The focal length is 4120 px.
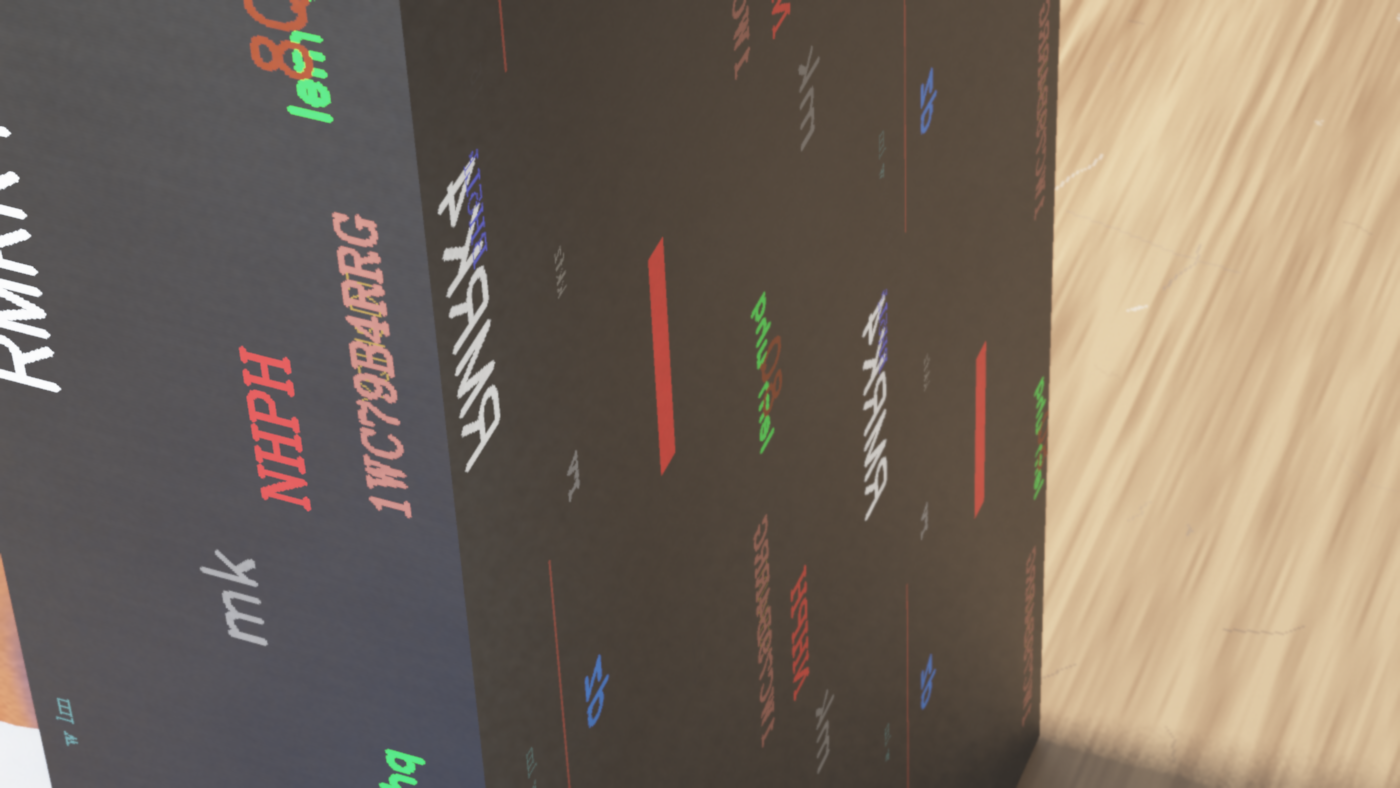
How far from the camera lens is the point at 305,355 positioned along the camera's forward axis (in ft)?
1.264

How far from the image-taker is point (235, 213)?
376 millimetres

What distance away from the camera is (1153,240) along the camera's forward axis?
2.502 feet

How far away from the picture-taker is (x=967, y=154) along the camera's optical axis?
0.542 metres

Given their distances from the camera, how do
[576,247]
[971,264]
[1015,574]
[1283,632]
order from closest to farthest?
[576,247] → [971,264] → [1015,574] → [1283,632]

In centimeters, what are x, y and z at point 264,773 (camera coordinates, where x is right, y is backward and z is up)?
(-4.6, -43.2, -4.0)

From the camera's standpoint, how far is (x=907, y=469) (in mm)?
551

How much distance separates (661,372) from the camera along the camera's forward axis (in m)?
0.441

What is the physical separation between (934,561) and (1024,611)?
0.066 m

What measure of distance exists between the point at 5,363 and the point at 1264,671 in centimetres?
32.6

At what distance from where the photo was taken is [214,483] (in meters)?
0.403

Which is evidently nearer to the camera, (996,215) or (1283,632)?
(996,215)

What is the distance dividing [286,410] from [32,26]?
0.150 ft

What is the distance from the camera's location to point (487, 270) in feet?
1.263

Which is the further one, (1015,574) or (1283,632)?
(1283,632)

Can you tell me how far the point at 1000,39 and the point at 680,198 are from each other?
0.396ft

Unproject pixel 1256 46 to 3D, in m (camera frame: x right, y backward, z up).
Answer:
(0.108, -0.803, 0.068)

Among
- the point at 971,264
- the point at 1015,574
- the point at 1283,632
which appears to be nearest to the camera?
the point at 971,264

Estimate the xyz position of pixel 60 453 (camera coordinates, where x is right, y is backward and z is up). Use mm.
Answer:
(-63, -409, -6)

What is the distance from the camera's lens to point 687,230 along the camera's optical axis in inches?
17.26

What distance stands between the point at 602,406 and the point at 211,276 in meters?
0.057

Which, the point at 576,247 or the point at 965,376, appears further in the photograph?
the point at 965,376

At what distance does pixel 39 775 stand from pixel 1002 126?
0.514 ft
